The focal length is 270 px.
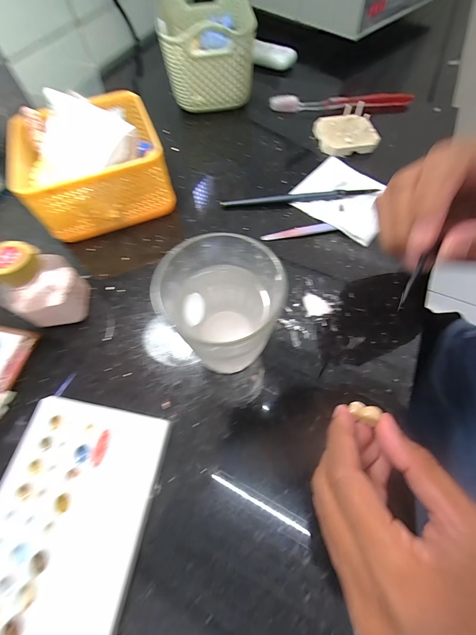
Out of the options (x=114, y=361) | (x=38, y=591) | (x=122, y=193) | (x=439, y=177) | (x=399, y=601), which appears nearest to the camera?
(x=399, y=601)

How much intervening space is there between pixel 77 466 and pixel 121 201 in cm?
22.3

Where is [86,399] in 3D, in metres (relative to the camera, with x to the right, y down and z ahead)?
(-0.115, 0.061, 0.203)

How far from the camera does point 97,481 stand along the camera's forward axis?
0.567ft

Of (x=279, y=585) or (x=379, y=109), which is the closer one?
(x=279, y=585)

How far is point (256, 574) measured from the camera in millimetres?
162

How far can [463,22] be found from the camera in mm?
617

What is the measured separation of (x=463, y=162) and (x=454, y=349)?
0.954 ft

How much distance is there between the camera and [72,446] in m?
0.181

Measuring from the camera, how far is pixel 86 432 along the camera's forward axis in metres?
0.184

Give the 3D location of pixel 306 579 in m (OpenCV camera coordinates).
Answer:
(0.038, 0.145, 0.160)

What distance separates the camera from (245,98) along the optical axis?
1.175 feet

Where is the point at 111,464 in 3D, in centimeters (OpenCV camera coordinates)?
(-8.2, 9.4, 17.7)

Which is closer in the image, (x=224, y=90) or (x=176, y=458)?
(x=176, y=458)

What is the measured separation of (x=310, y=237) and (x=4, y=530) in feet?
1.027

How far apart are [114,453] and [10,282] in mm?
135

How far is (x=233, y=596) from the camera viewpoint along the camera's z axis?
0.158m

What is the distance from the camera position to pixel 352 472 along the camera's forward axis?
5.41 inches

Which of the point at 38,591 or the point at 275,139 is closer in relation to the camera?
the point at 38,591

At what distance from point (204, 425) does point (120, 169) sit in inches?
8.70

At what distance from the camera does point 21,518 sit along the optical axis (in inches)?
6.45

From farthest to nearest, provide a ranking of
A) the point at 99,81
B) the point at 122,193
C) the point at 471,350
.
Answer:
the point at 99,81
the point at 471,350
the point at 122,193

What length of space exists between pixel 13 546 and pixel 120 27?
29.93 inches
